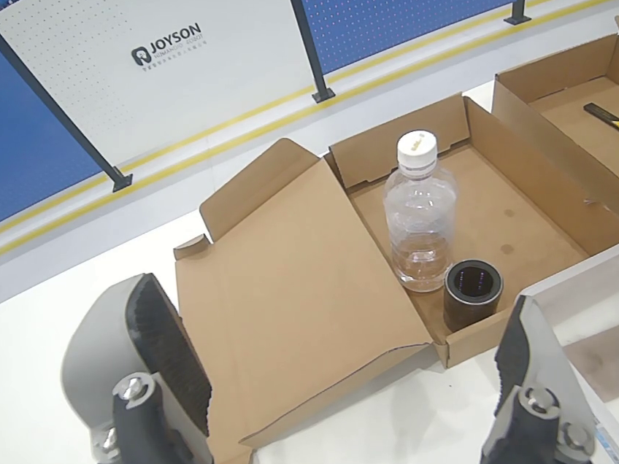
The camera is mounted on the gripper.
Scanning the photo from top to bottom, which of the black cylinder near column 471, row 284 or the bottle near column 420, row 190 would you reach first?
The bottle.

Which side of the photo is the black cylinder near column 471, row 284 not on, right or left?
Left.

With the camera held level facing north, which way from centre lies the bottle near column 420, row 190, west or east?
East.

